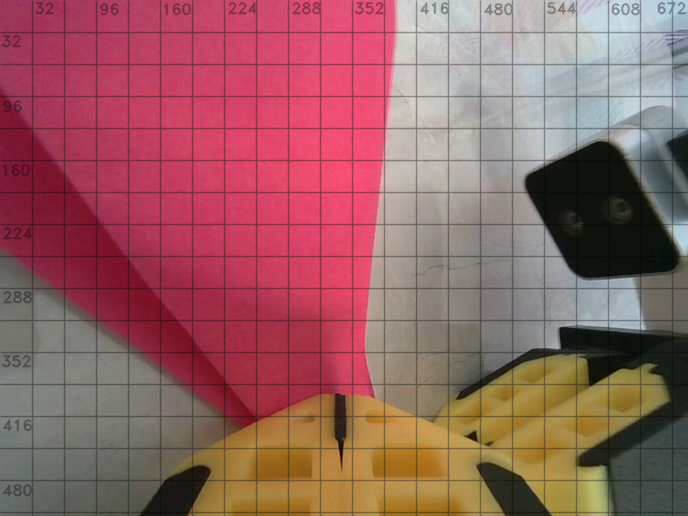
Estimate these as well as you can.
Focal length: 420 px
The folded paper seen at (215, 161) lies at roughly 0.080 m from the camera.
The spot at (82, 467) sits 0.065 m from the camera.
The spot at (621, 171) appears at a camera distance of 0.113 m.
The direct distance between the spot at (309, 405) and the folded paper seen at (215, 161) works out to 0.051 m.
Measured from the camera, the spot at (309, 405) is 0.083 m away.
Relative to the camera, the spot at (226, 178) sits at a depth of 0.081 m.
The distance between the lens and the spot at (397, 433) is 0.072 m.
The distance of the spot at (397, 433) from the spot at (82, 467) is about 0.051 m.
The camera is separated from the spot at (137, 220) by 0.071 m.
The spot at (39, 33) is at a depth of 0.063 m.
